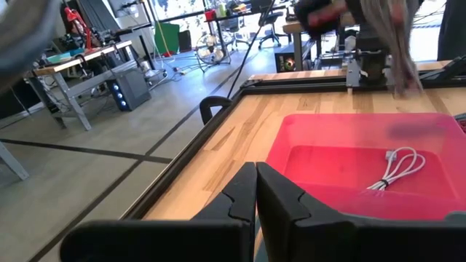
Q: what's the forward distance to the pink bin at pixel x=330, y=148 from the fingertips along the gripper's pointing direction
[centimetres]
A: 32.4 centimeters
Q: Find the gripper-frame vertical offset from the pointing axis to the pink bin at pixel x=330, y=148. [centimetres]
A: down 12.7 centimeters
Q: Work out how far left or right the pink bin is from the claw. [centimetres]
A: right 17.6 centimeters
